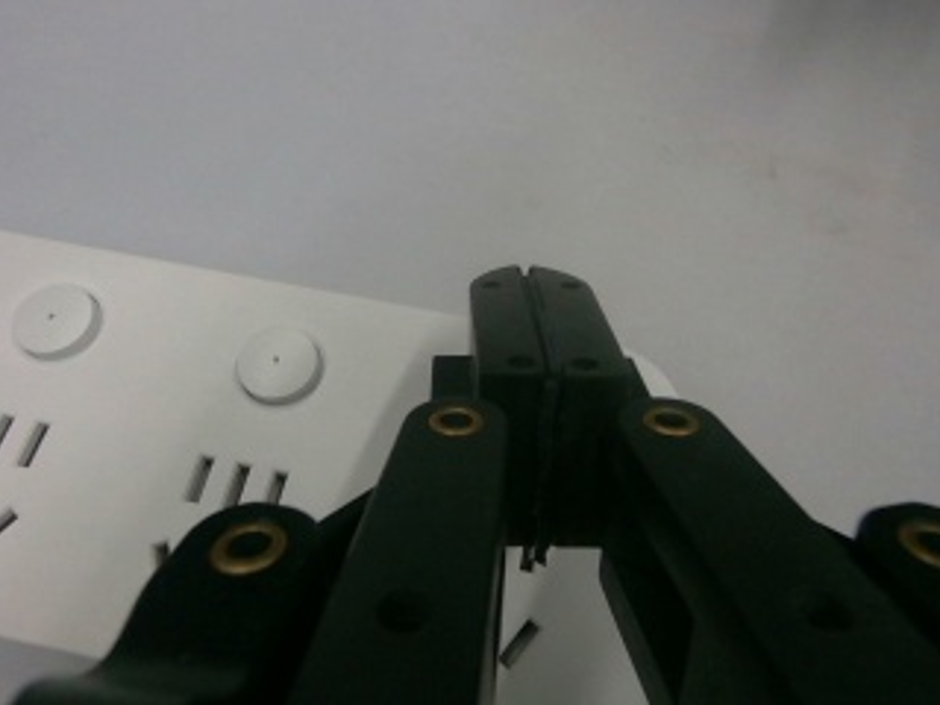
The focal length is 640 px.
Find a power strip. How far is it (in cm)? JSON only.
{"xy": [104, 392], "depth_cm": 11.3}
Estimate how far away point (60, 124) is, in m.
0.177
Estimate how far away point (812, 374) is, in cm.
15.2
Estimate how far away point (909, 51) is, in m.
0.202
